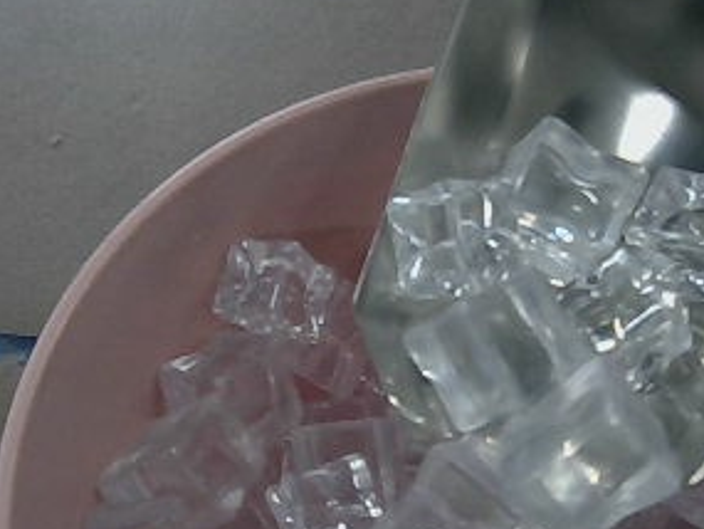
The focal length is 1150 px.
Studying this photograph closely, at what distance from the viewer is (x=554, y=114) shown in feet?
0.692

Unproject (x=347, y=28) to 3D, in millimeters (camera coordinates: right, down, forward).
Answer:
(-2, -83, 415)

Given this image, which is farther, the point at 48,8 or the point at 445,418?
the point at 48,8

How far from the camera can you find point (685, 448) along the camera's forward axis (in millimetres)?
186

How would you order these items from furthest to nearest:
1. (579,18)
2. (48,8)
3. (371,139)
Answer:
(48,8) > (371,139) > (579,18)

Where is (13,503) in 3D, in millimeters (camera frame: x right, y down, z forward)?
(-57, 40, 194)

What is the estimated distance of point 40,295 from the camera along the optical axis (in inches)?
13.40

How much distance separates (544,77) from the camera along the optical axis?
214mm

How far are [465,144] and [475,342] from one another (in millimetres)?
43

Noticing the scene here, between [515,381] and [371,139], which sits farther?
[371,139]

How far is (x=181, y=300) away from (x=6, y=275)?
0.396 ft

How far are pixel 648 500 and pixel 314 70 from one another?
0.252m

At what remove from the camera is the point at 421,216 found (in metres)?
0.203

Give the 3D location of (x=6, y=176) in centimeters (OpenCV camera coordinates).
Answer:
(-10.8, -2.7, 36.9)

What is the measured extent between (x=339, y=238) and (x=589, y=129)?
0.074 meters

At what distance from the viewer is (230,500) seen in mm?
228

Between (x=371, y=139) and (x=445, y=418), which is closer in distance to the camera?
(x=445, y=418)

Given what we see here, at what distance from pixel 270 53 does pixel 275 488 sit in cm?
21.3

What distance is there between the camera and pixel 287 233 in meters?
0.259

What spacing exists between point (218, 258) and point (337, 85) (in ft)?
0.529

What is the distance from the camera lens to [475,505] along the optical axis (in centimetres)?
18.8

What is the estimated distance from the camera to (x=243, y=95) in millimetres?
393

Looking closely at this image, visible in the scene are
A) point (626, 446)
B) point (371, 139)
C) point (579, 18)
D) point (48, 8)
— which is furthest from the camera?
point (48, 8)
